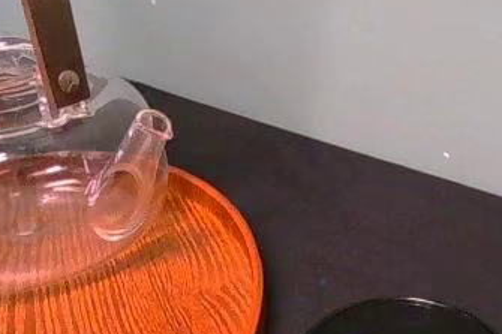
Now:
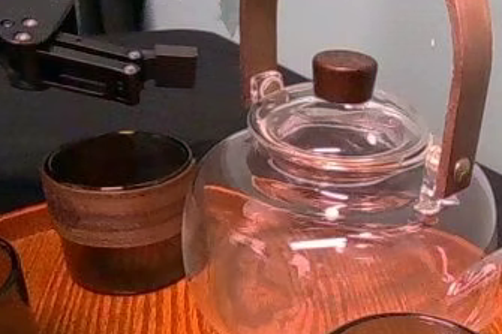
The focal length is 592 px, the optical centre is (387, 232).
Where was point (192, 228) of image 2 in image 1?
out of view
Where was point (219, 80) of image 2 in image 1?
out of view
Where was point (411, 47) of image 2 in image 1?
[136, 9]
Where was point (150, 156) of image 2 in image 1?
out of view
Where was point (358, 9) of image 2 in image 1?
out of view
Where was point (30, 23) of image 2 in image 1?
out of view
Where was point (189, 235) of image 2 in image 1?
out of view
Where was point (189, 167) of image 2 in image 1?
out of view
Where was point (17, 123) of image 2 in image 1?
out of view
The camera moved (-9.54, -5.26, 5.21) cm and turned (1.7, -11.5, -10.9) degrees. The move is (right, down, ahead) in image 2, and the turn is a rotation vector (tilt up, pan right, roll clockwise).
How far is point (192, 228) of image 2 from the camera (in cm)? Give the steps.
Match in image 1: out of view, so can't triangulate
Depth by eye ≈ 25.3 cm
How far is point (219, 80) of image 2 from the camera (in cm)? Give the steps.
Match in image 1: out of view, so can't triangulate
Depth by eye ≈ 59.9 cm
